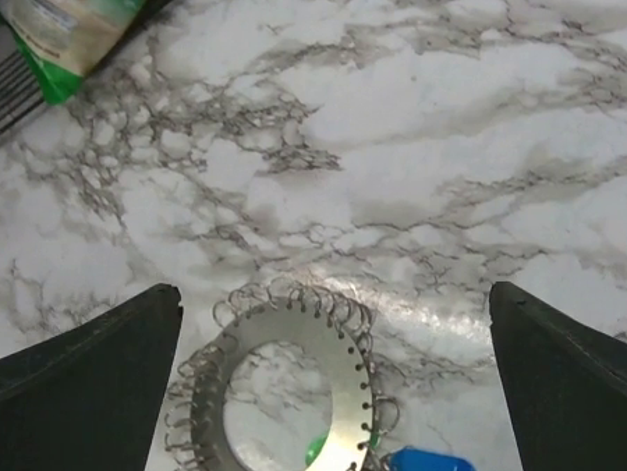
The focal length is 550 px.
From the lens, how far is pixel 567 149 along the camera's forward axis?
31.7 cm

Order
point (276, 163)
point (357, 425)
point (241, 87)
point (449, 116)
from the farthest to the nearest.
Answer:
point (241, 87) → point (276, 163) → point (449, 116) → point (357, 425)

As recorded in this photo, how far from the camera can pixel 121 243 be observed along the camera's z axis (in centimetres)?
47.2

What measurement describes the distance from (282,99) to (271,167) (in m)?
0.06

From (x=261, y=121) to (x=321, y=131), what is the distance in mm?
58

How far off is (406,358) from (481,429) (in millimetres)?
58

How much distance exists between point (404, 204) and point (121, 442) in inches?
10.61

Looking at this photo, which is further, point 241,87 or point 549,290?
point 241,87

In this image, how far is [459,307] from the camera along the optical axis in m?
0.32

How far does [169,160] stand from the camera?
18.63 inches

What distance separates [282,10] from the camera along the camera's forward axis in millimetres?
463

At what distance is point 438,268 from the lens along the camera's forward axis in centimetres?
33.5

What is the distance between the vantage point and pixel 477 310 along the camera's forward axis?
0.32 meters

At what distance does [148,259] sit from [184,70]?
0.18 metres

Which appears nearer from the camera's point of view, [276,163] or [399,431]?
[399,431]

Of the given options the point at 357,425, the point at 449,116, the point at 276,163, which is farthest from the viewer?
the point at 276,163

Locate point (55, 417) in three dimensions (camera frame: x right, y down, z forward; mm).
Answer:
(-41, 29, 90)

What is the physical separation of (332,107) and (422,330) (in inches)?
7.09

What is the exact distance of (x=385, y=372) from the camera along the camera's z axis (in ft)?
1.09

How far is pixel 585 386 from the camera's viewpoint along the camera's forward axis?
8.6cm

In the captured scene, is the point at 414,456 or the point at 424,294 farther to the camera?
the point at 424,294

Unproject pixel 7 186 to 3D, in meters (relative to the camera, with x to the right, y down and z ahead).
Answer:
(-0.309, -0.050, 0.572)

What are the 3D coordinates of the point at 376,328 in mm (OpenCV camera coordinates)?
(40, 58, 343)
